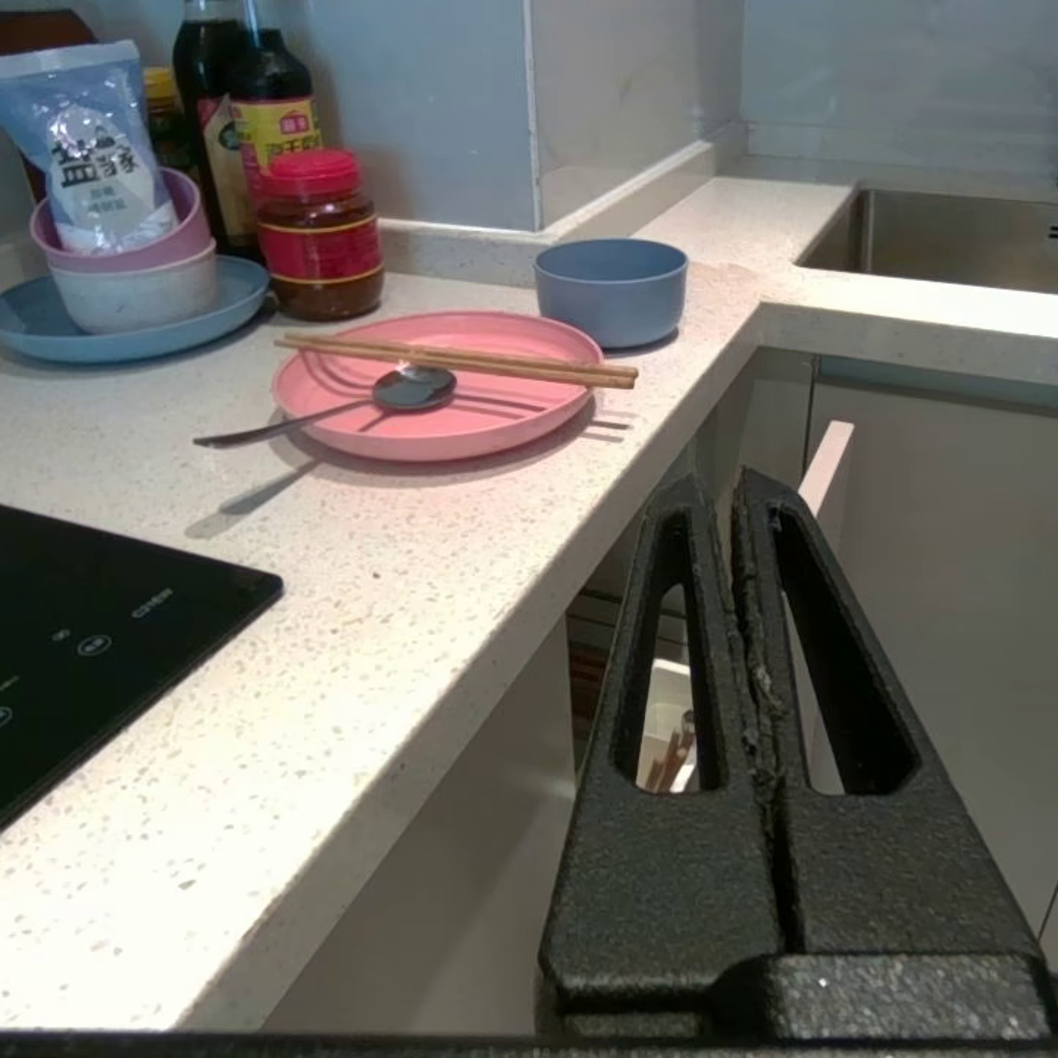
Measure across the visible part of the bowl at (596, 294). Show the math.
Real size ≈ 10.6 cm
Edge pixels: (538, 297), (685, 290)
Apparent size = √((685 − 538)² + (297 − 290)²) = 147 px
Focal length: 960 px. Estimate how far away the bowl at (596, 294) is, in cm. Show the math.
Distance = focal length × real size / apparent size = 960 × 10.6 / 147 = 69.2 cm
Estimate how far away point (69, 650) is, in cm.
39.6
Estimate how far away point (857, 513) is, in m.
0.88
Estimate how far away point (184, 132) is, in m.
0.80
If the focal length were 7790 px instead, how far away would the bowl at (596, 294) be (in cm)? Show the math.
Distance = focal length × real size / apparent size = 7790 × 10.6 / 147 = 561.7 cm
